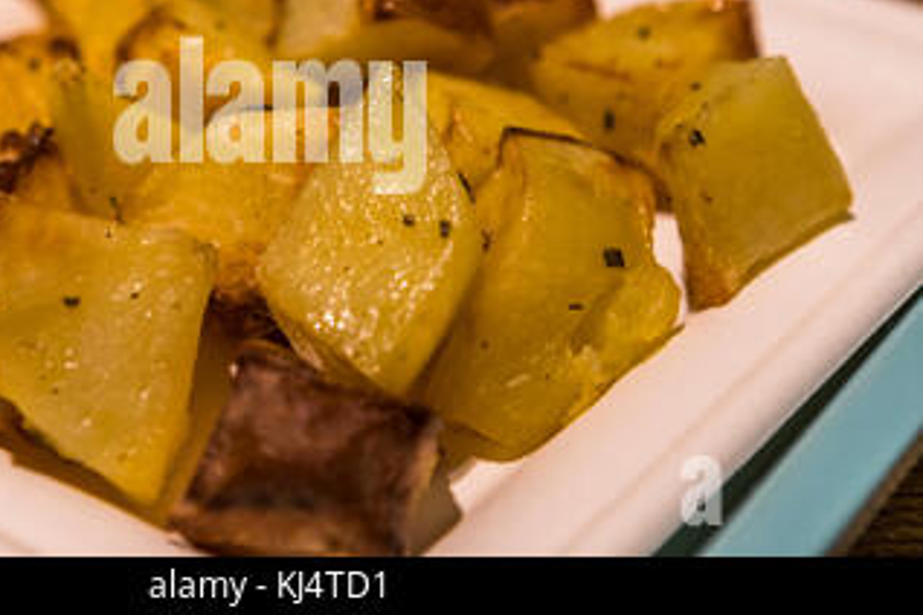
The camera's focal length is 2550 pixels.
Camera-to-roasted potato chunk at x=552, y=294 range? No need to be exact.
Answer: Roughly 13in.
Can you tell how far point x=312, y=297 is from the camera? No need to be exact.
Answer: Roughly 13in.
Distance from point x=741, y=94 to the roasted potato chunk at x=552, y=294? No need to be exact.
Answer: Roughly 2in.
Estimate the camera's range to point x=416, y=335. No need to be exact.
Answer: Roughly 13in.
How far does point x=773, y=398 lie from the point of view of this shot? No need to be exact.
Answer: Roughly 13in.
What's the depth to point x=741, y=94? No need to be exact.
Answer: Roughly 14in.
